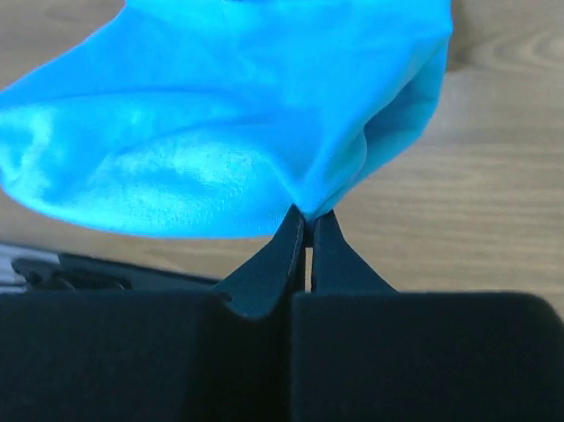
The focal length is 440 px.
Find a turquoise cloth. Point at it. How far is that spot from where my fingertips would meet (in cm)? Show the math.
Where the fingertips would meet: pixel (312, 215), depth ≈ 14.9 cm
Turquoise cloth: pixel (268, 63), depth ≈ 25.5 cm
Ahead = object depth - fingertip depth = 25.5 - 14.9 = 10.6 cm
Right of the fingertips ≈ -3.0 cm
Down from the fingertips ≈ -7.3 cm
Distance = sqrt(ahead^2 + right^2 + down^2) = sqrt(10.6^2 + (-3.0)^2 + (-7.3)^2) = 13.2 cm
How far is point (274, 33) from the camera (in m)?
0.261
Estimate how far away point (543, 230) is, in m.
0.265
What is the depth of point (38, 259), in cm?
52.7
